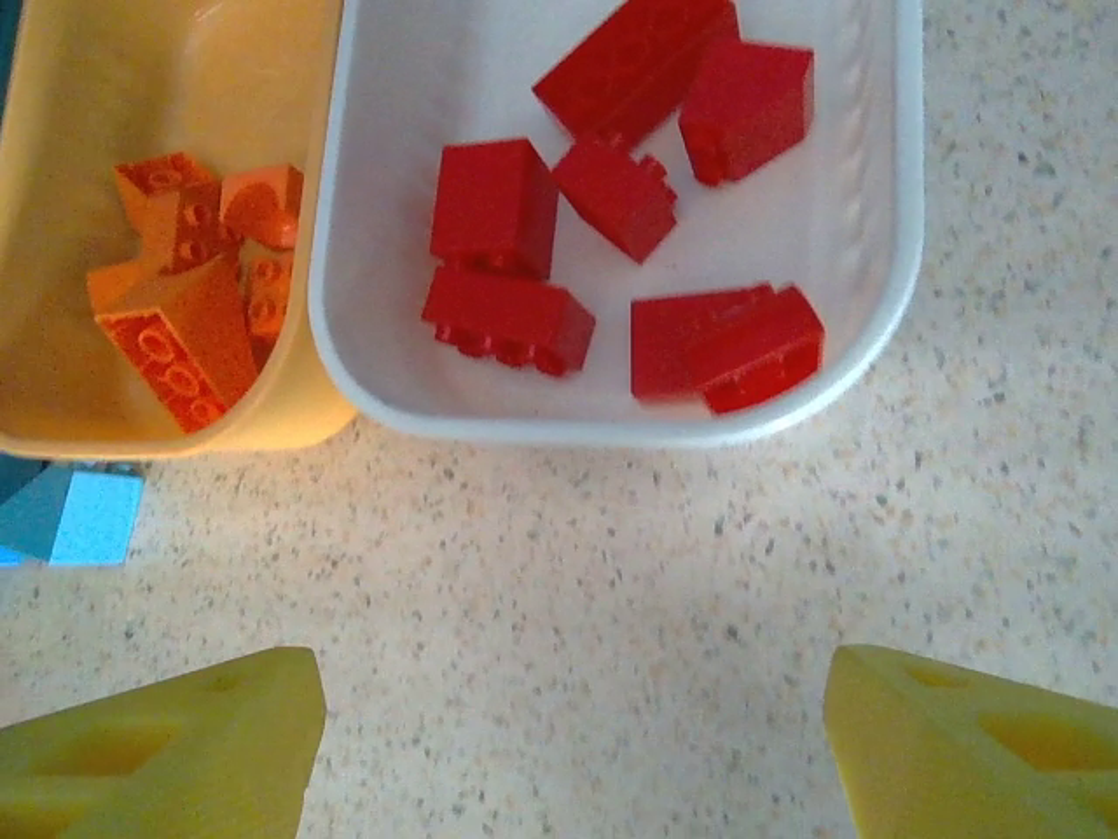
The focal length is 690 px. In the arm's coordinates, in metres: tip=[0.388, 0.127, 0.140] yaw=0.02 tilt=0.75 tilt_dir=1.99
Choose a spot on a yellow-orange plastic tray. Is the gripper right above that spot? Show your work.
Yellow-orange plastic tray: pixel (70, 70)
Spot straight below the gripper: (711, 625)
Gap right in the picture ~ -0.250 m
Gap up in the picture ~ 0.227 m
Picture right, in the arm's axes = (cos(yaw), sin(yaw)) = (cos(0.02), sin(0.02)) = (1.000, 0.020)
Picture up, in the arm's axes = (-sin(yaw), cos(yaw)) = (-0.020, 1.000)
Move = gap right * picture right + gap up * picture up = -0.250 * (1.000, 0.020) + 0.227 * (-0.020, 1.000) = (-0.255, 0.222) m
Goal = tip + move = (0.388, 0.127) + (-0.255, 0.222) = (0.133, 0.349) m
Length of the move = sqrt((-0.255)**2 + 0.222**2) = 0.338 m
Lined up (within 0.02 m)? 0.338 >= 0.02, so no
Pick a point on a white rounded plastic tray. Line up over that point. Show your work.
White rounded plastic tray: pixel (393, 105)
Spot straight below the gripper: (711, 625)
Gap right in the picture ~ -0.089 m
Gap up in the picture ~ 0.170 m
Picture right, in the arm's axes = (cos(yaw), sin(yaw)) = (cos(0.02), sin(0.02)) = (1.000, 0.020)
Picture up, in the arm's axes = (-sin(yaw), cos(yaw)) = (-0.020, 1.000)
Move = gap right * picture right + gap up * picture up = -0.089 * (1.000, 0.020) + 0.170 * (-0.020, 1.000) = (-0.092, 0.168) m
Goal = tip + move = (0.388, 0.127) + (-0.092, 0.168) = (0.296, 0.295) m
Length of the move = sqrt((-0.092)**2 + 0.168**2) = 0.192 m
Lined up already (within 0.02 m)? 0.192 >= 0.02, so no
